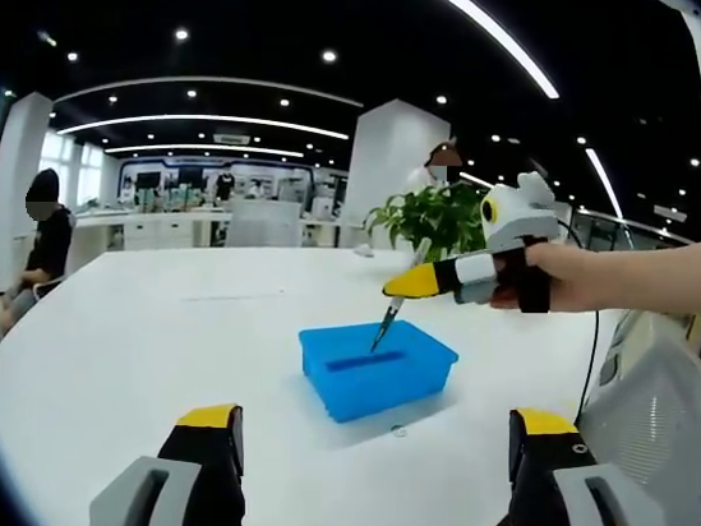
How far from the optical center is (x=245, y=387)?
0.277m

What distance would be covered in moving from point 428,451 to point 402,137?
3252 millimetres

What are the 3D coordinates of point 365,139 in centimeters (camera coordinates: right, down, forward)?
(17.6, -167.6, 339.3)

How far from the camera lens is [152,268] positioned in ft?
2.134

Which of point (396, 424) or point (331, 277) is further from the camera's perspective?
point (331, 277)

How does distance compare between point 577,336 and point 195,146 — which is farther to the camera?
point 195,146

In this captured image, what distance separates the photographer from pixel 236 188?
4596 millimetres

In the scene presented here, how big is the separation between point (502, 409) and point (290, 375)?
0.899 ft

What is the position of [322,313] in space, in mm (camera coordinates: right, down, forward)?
(-56, 99, 522)

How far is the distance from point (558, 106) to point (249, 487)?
3.546 meters

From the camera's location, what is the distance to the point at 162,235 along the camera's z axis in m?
2.080

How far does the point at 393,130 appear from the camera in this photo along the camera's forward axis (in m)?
2.875

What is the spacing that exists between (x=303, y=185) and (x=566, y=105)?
170.42 inches

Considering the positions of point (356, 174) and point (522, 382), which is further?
point (356, 174)

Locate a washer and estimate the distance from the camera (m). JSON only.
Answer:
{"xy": [399, 430], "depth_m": 0.236}

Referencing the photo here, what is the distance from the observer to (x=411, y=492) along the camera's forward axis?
15.9 cm

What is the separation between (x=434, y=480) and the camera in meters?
0.169

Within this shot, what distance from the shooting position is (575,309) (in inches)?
7.38
